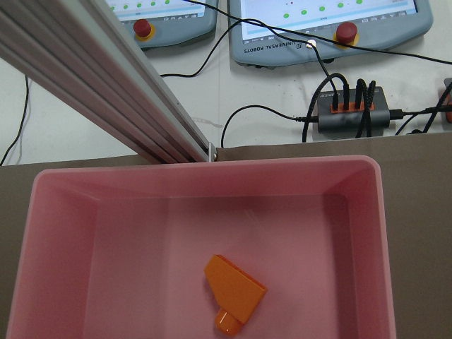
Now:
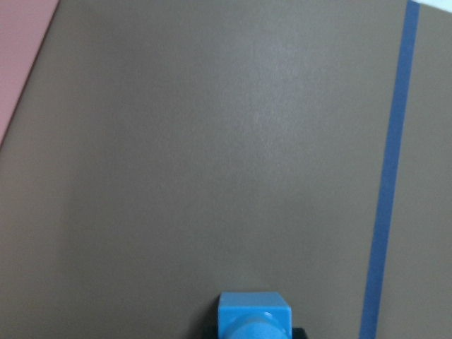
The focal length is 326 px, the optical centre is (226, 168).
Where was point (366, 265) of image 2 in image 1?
out of view
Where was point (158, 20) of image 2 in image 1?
[406, 195]
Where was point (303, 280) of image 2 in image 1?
out of view
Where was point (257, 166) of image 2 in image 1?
out of view
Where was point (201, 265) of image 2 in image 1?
out of view
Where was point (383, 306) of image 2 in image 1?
out of view
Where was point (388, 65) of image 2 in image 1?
out of view
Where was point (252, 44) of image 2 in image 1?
out of view
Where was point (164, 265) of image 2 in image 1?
out of view
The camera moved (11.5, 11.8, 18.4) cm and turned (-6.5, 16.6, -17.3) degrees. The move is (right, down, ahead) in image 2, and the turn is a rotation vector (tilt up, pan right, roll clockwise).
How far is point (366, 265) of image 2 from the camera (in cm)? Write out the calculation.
In image 1: out of view, so can't triangulate
Depth ≈ 19.1 cm
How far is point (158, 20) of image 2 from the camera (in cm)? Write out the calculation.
In image 1: (406, 195)
Lens distortion: small
With the camera's turn undone = (406, 195) rotated by (6.5, -16.6, 17.3) degrees = (288, 191)
Shift in y = 191 − 20 = 171 px
Pixels from centre = 191 − 168 = 23 px
Depth = (focal length × move down − pixels from centre × move ahead) ÷ shift = (326 × 11.8 − 23 × 18.4) ÷ 171 = (3846.8 − 423.2) ÷ 171 = 3423.6 ÷ 171 = 20.0 cm
